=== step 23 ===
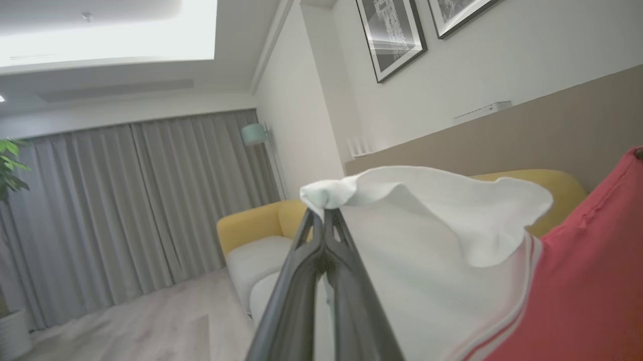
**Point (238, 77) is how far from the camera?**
~3.06m

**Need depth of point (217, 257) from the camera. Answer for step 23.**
~3.13m

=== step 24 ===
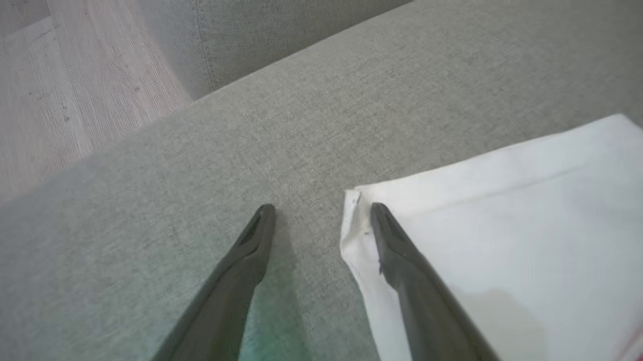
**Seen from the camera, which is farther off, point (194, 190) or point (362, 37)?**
point (362, 37)

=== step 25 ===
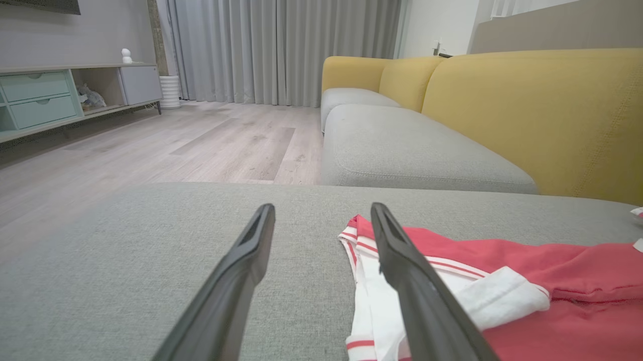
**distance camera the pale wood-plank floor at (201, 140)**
~1.83m

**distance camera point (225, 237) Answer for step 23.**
~2.47m

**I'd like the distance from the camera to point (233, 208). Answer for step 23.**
~3.26m

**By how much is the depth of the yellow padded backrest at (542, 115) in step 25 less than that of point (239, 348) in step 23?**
0.63m

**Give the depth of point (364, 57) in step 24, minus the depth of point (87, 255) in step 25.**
-0.12m

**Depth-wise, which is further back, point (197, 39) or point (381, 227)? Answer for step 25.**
point (197, 39)

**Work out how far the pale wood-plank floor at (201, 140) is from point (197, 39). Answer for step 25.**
~2.20m

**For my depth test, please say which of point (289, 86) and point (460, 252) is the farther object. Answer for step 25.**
point (289, 86)

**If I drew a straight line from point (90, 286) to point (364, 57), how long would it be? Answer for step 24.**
~0.16m

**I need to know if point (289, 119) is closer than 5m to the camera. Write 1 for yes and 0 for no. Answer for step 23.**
1

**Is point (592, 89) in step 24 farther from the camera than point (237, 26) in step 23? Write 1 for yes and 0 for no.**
0

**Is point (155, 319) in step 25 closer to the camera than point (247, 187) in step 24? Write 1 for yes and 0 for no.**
0

